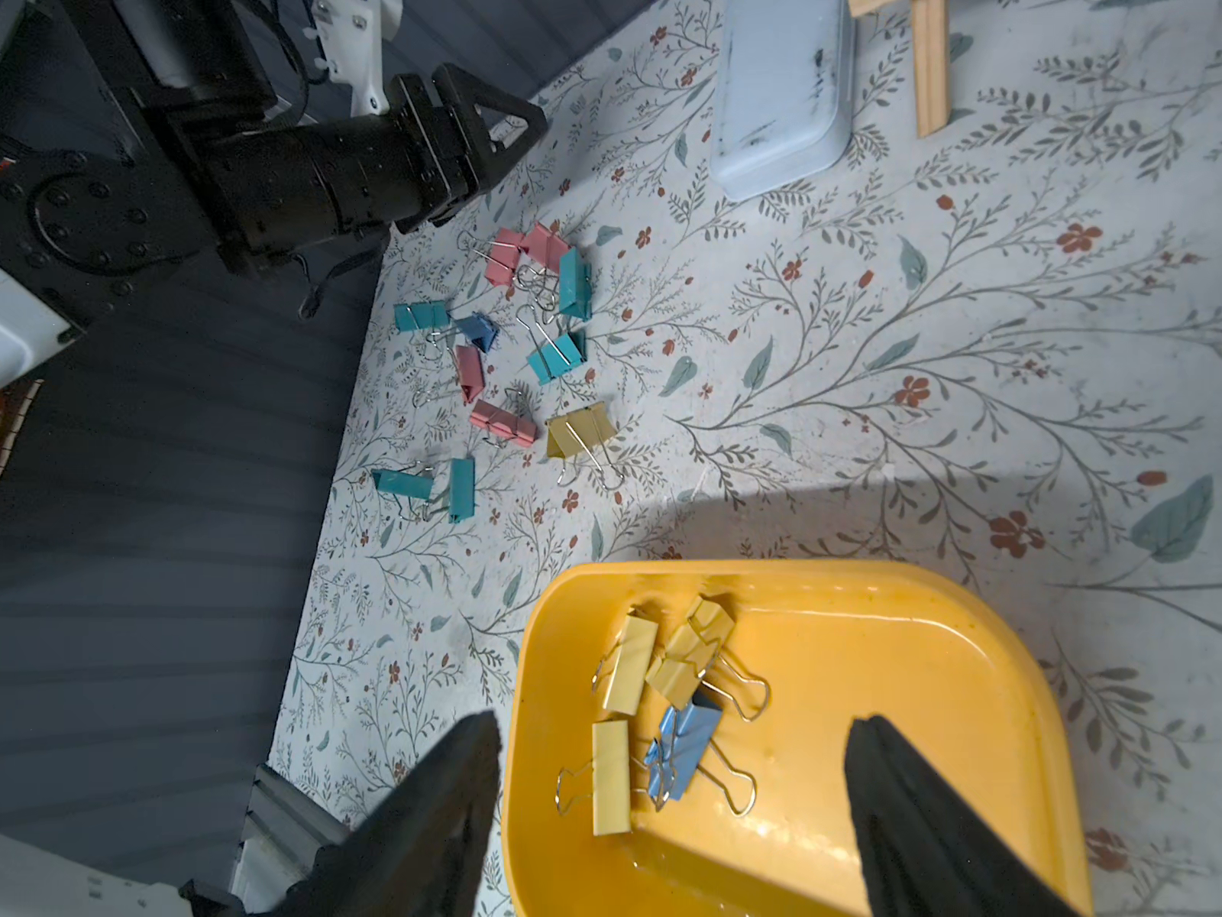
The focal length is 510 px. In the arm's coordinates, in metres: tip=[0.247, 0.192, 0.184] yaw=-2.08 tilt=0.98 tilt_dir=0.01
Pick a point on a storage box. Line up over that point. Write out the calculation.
Storage box: pixel (880, 651)
Where the gripper would land: (914, 689)
Offset right in the image ≈ -0.013 m
Offset up in the image ≈ 0.015 m
Image right, in the arm's axes = (cos(yaw), sin(yaw)) = (cos(-2.08), sin(-2.08)) = (-0.487, -0.873)
Image up, in the arm's axes = (-sin(yaw), cos(yaw)) = (0.873, -0.487)
Move = offset right * image right + offset up * image up = -0.013 * (-0.487, -0.873) + 0.015 * (0.873, -0.487) = (0.019, 0.004) m
Target = tip + move = (0.247, 0.192) + (0.019, 0.004) = (0.266, 0.196) m
Distance to move = sqrt(0.019^2 + 0.004^2) = 0.019 m
Lined up already (within 0.02 m)? 0.019 < 0.02, so yes
